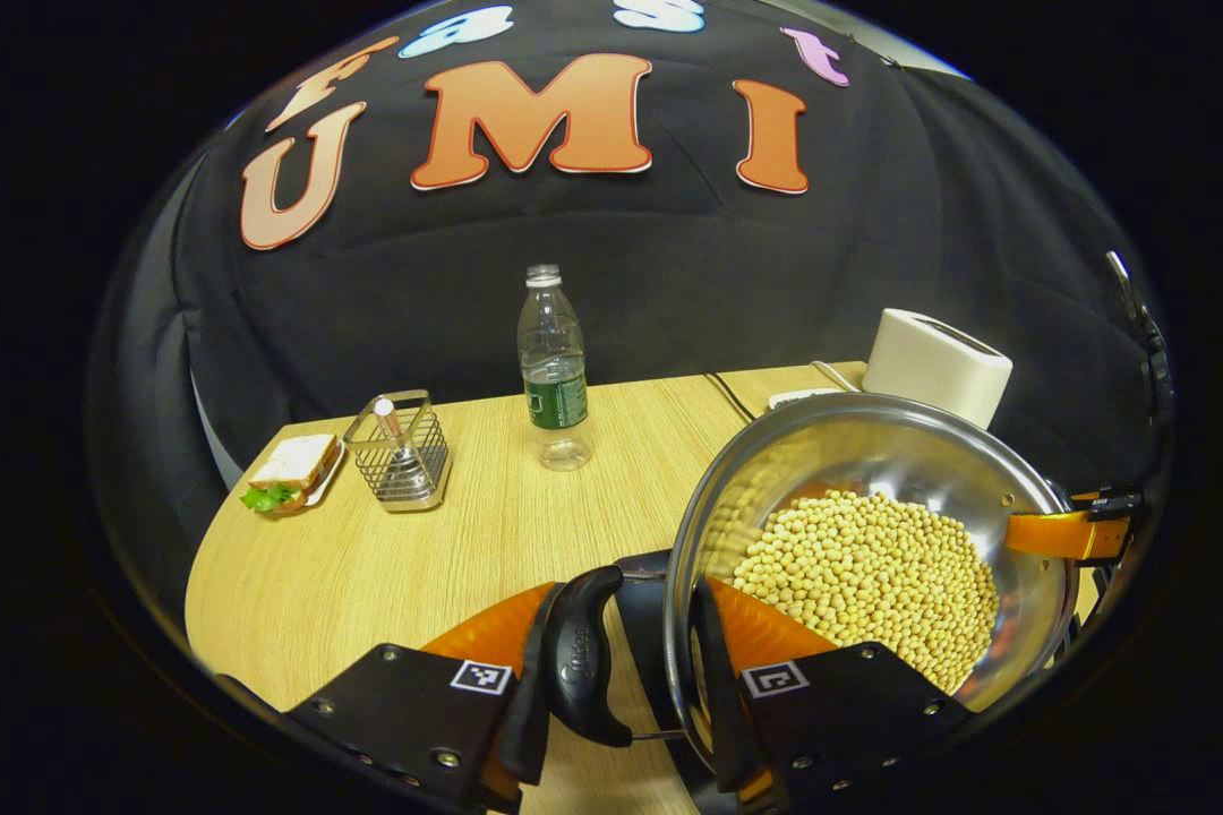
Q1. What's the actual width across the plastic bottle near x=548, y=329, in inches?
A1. From the image, the width of the plastic bottle near x=548, y=329 is estimated at 2.3 in.

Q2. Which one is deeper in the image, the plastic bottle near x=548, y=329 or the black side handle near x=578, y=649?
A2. From the camera's viewpoint, the farther of the black side handle near x=578, y=649 and the plastic bottle near x=548, y=329 is the plastic bottle.

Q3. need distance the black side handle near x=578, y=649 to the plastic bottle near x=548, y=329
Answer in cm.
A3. Taking depth into account, the black side handle near x=578, y=649 and the plastic bottle near x=548, y=329 are 28.6 cm apart.

